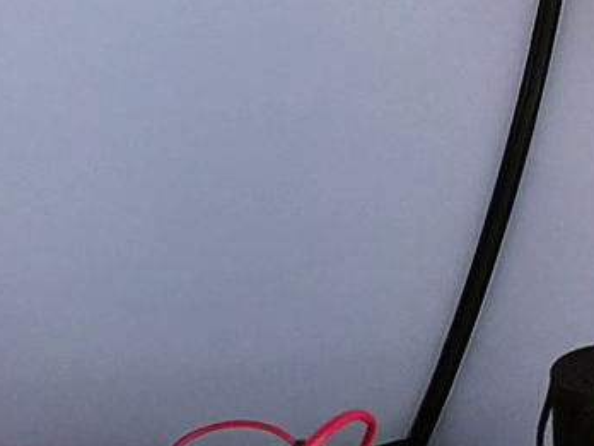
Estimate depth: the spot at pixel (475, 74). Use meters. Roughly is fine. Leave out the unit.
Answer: 0.86
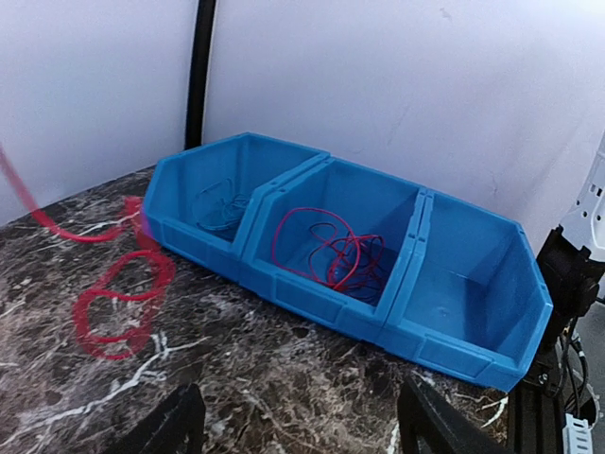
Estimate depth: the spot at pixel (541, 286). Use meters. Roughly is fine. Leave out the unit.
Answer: 0.26
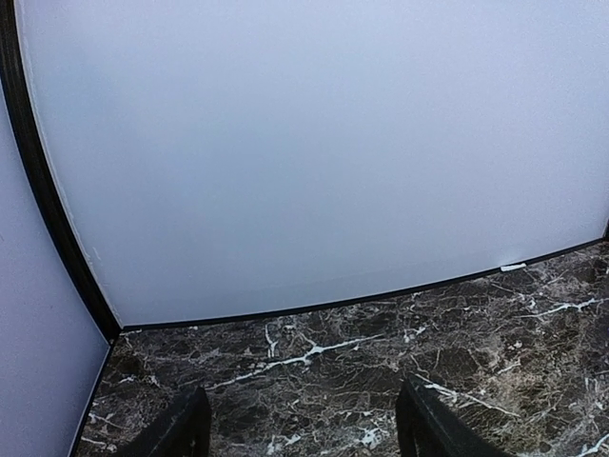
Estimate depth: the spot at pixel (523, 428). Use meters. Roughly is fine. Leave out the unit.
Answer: 0.28
